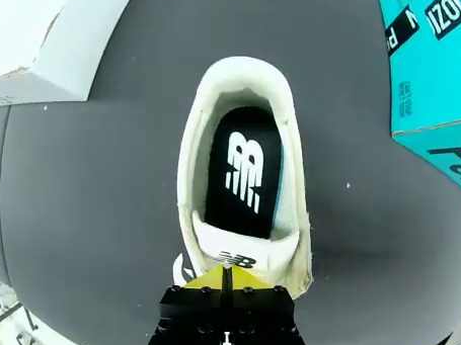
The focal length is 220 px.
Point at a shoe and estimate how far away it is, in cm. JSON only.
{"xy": [241, 191], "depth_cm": 17.0}
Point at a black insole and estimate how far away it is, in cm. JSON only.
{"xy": [245, 154], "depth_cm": 16.1}
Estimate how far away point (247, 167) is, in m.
0.163
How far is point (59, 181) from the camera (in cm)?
20.7
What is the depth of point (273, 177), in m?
0.159
